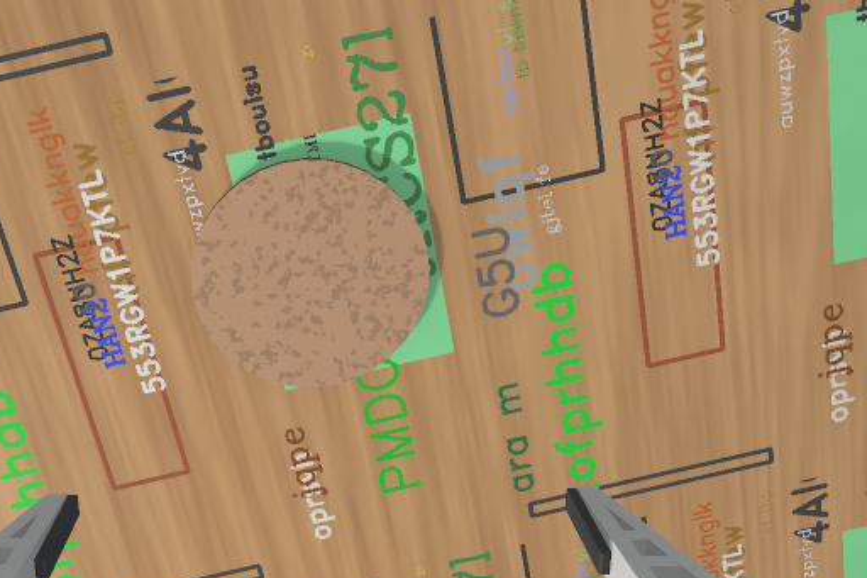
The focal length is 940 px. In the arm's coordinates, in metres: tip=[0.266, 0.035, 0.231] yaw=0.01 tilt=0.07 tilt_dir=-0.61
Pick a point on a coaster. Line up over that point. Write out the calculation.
Coaster: at (310, 272)
Going straight down, the gripper lands at: (290, 246)
Error right in the image ~ 0.007 m
Error up in the image ~ -0.009 m
Image right, in the arm's axes = (cos(yaw), sin(yaw)) = (cos(0.01), sin(0.01)) = (1.000, 0.010)
Image up, in the arm's axes = (-sin(yaw), cos(yaw)) = (-0.010, 1.000)
Move = error right * image right + error up * image up = 0.007 * (1.000, 0.010) + (-0.009) * (-0.010, 1.000) = (0.007, -0.009) m
New position = tip + move = (0.266, 0.035) + (0.007, -0.009) = (0.273, 0.026) m
Distance to move = sqrt(0.007**2 + (-0.009)**2) = 0.011 m
Lined up to begin with (within 0.02 m)? 0.011 < 0.02, so yes
